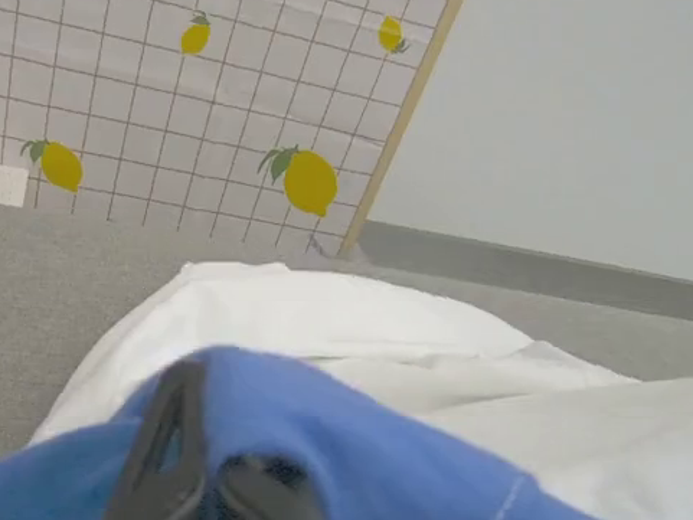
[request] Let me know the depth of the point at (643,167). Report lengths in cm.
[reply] Around 140.3 cm.
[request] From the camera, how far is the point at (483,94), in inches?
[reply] Roughly 48.0 in from the viewpoint.
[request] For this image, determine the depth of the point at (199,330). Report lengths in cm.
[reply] Approximately 29.7 cm.
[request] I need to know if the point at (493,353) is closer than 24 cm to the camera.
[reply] no
